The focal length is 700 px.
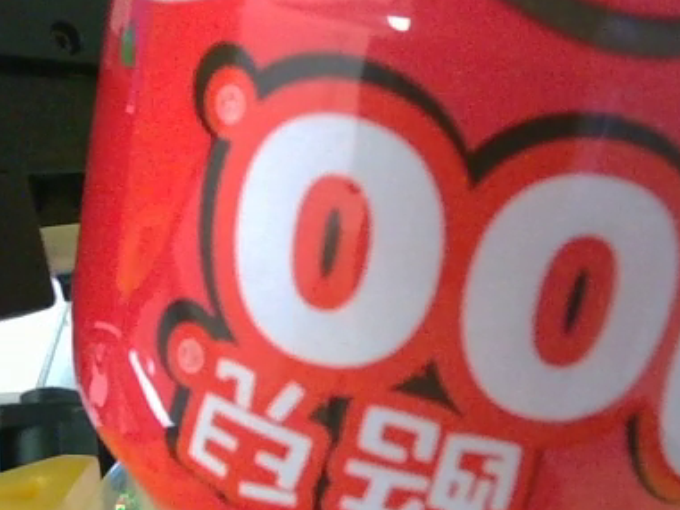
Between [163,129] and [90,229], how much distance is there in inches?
0.64

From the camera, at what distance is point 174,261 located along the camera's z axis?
0.061 m

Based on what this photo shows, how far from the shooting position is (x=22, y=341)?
2.521 feet

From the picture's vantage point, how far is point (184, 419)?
6.2 centimetres

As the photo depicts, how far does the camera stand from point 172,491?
6.5 cm

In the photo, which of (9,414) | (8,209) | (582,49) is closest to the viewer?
(582,49)

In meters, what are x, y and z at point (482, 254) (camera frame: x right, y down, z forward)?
(0.011, 0.000, 0.054)

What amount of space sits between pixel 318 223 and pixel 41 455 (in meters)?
0.446

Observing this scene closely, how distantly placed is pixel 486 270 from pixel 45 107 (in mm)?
98

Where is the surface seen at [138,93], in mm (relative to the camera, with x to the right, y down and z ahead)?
(-18, -15, 62)

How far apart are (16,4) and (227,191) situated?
89 mm

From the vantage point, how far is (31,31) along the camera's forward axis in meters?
0.122

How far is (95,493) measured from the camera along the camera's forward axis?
0.090 m

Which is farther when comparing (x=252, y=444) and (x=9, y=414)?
(x=9, y=414)

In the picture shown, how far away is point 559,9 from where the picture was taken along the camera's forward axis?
0.051 meters

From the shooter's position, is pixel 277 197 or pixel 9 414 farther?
pixel 9 414

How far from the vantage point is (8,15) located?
0.119 metres

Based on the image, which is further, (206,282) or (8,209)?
(8,209)

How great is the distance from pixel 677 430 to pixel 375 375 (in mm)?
28

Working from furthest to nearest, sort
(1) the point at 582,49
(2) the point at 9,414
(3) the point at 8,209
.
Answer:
(2) the point at 9,414
(3) the point at 8,209
(1) the point at 582,49

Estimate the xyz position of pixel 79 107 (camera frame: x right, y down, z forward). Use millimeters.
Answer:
(-49, -28, 129)

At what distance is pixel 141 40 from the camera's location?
0.061 m
